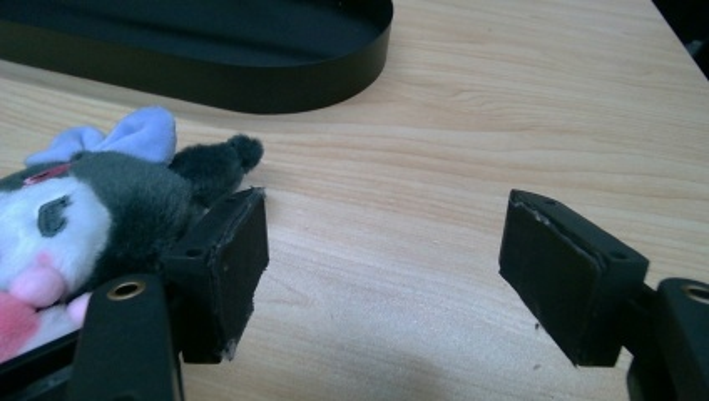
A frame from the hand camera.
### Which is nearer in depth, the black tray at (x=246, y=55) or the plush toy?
The plush toy.

